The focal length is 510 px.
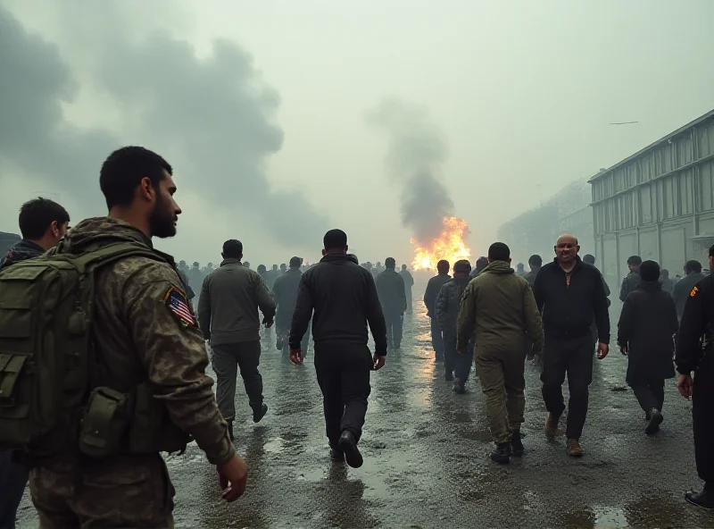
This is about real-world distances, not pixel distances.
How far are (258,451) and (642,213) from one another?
28777 mm

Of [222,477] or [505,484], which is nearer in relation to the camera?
[222,477]

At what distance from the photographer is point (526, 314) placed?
204 inches

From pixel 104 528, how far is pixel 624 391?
7601 millimetres

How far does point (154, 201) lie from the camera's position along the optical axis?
7.23 ft

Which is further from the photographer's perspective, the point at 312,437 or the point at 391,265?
the point at 391,265

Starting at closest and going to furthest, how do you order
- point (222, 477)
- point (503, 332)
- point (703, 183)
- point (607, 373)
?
point (222, 477) < point (503, 332) < point (607, 373) < point (703, 183)

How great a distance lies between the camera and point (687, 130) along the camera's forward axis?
23.2m

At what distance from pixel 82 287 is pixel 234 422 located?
16.4ft

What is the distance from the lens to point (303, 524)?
11.7 feet

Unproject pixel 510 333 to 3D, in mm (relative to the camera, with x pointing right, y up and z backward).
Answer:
(1522, -688, -5078)

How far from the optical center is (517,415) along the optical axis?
509 centimetres

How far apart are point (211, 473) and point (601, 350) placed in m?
3.98

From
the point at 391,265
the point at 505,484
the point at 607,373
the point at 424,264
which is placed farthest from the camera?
the point at 424,264

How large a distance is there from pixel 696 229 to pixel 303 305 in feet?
75.4

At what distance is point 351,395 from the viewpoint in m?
4.79

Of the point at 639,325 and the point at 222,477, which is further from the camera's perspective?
the point at 639,325

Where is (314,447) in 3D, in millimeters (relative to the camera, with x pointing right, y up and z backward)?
(-440, -1896, -5305)

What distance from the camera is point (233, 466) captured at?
1.98 m

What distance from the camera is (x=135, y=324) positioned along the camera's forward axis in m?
1.85

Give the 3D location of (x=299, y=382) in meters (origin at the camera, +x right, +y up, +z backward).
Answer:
(-1.00, -2.04, -8.88)

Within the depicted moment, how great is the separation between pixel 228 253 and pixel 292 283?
17.1 ft

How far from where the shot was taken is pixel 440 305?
846cm
